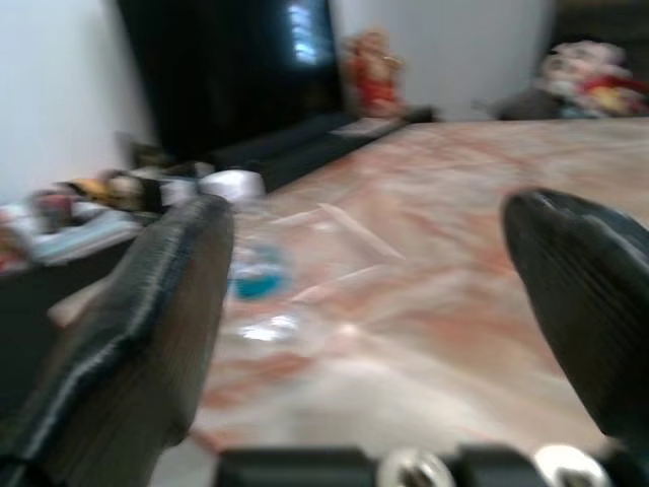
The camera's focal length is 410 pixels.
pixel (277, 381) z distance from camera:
11.7 inches
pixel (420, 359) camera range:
11.5 inches
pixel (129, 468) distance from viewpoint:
2.5 inches
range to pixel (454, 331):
12.3 inches
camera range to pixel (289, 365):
12.2 inches
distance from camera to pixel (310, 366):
12.0 inches
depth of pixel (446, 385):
10.5 inches
